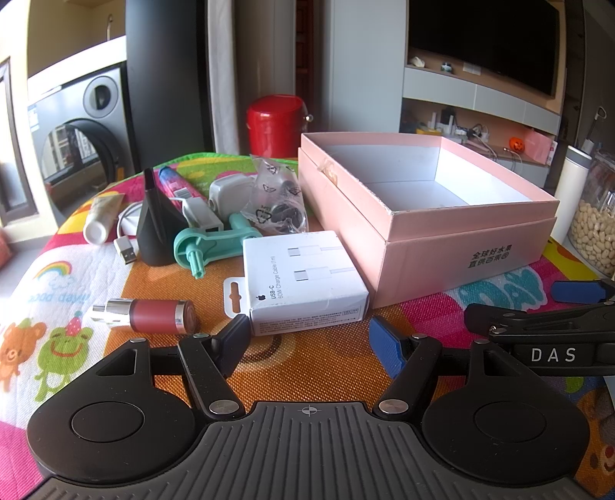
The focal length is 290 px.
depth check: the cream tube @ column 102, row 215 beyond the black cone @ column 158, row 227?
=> yes
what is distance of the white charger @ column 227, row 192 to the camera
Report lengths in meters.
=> 0.25 m
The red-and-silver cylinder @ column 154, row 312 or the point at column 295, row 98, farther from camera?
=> the point at column 295, row 98
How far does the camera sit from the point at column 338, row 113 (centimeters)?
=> 154 cm
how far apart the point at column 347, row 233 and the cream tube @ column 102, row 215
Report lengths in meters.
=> 0.24 m
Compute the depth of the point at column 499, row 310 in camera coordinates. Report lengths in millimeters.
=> 139 mm
